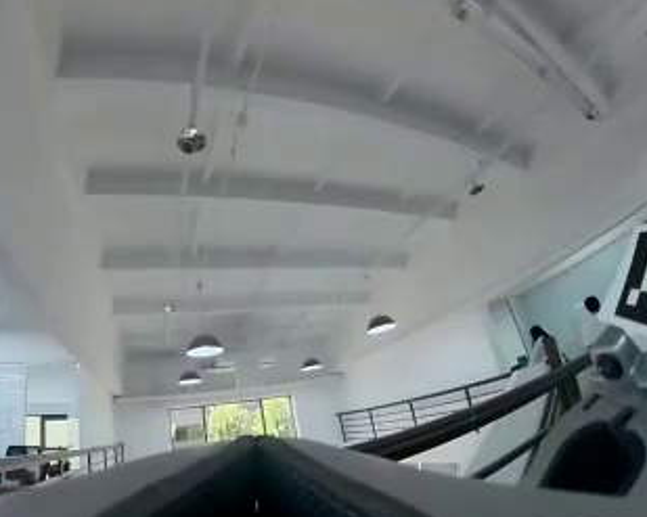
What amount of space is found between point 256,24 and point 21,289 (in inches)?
96.09

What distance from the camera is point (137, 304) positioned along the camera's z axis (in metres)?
4.634

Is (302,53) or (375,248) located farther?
(375,248)

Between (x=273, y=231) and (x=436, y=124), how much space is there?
96.72 inches

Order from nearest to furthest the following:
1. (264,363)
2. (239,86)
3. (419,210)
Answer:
(239,86)
(419,210)
(264,363)

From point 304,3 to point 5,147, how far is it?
209.4 cm

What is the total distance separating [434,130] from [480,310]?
3.418 metres

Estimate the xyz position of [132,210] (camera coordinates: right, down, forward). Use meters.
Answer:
(-2.165, -0.593, 3.196)

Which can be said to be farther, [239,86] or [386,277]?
[386,277]

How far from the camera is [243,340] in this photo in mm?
6536

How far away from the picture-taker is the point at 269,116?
2.765 metres

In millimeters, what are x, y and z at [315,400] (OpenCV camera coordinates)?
(-102, 3199, 6779)

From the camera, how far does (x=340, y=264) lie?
539.5cm

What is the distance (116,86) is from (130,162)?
3.370ft

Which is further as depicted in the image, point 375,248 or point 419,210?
point 375,248

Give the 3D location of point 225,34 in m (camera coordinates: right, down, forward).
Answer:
(-0.627, -1.632, 1.951)

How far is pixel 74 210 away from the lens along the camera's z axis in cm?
250.9

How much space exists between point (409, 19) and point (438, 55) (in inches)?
19.35

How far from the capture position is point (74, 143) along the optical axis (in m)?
2.206

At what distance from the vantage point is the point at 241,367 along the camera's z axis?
6341mm

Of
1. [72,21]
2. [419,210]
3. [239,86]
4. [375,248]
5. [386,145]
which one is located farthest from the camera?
[375,248]

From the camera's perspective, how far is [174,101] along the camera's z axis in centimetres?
215.9

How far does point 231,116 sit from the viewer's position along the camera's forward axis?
260.9cm
